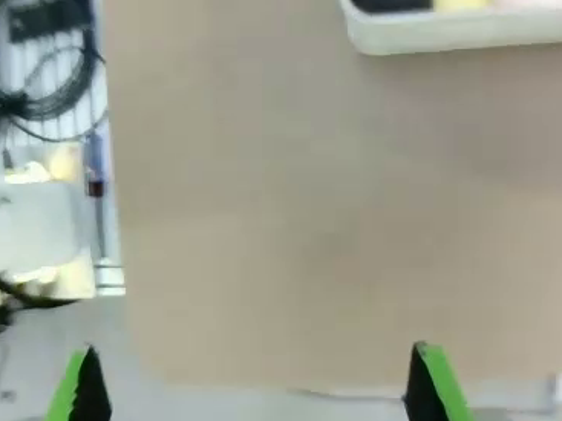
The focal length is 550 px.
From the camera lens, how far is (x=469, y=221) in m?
0.568

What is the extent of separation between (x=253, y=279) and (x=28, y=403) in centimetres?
155.1

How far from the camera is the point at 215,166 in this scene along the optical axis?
610mm

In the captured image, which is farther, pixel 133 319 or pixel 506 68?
pixel 133 319

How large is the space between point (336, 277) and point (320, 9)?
11.45 inches

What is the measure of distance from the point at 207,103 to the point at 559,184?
397mm

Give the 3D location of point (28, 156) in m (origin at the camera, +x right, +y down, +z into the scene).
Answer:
(-0.392, -0.082, 0.797)

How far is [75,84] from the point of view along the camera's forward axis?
77.8cm

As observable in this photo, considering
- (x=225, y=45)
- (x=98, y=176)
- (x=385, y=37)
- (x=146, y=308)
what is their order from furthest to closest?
(x=98, y=176) → (x=146, y=308) → (x=225, y=45) → (x=385, y=37)

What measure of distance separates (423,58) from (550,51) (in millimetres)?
142

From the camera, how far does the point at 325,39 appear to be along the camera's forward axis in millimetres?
572

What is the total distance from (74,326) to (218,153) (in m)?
1.309

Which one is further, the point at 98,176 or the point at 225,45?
the point at 98,176

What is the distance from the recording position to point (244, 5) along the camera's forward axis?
0.583 meters

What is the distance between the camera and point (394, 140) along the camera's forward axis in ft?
1.877

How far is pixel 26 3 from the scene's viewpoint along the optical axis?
772 millimetres

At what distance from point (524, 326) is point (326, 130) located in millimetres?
310

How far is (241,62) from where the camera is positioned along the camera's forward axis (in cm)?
59.1

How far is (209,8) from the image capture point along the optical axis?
590mm

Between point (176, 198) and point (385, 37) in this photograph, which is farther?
point (176, 198)

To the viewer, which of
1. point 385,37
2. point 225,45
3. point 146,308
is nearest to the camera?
point 385,37

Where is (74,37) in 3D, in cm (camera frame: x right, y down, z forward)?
(-31.0, -26.0, 76.8)

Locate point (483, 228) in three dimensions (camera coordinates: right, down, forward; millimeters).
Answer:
(216, 20, 567)
